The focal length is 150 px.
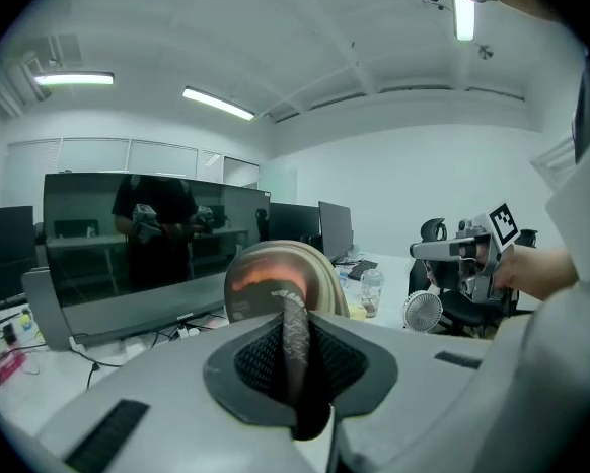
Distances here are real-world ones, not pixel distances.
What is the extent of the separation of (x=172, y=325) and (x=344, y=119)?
133.53 inches

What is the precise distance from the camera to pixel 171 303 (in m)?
0.307

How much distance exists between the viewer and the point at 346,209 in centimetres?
123.4

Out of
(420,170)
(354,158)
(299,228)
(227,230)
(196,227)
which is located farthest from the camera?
(354,158)

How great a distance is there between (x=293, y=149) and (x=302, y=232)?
269.0cm

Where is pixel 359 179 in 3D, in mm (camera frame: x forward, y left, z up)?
(2254, -1024, 912)

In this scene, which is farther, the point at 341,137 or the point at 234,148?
the point at 234,148

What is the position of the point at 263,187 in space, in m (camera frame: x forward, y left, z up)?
(3.293, 0.712, 1.104)

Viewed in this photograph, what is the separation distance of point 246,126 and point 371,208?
3089 mm

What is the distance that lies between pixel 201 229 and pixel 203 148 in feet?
9.439

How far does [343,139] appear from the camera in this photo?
7.788ft

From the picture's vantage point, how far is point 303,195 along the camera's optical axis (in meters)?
2.942

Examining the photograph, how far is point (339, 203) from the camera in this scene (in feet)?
8.183

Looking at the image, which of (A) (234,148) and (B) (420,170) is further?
(A) (234,148)

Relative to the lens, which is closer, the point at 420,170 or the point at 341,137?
the point at 420,170

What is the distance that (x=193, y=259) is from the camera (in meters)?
0.349

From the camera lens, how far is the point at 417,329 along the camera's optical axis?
368 millimetres

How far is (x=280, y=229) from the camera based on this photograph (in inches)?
39.67

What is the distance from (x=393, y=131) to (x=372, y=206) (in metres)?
1.243

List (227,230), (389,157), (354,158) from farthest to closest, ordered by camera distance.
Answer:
(354,158) > (389,157) > (227,230)

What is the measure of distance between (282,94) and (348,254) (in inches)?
121.17

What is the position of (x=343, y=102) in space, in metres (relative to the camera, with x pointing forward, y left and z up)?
(2.311, -0.929, 2.576)

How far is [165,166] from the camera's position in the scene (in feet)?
6.224
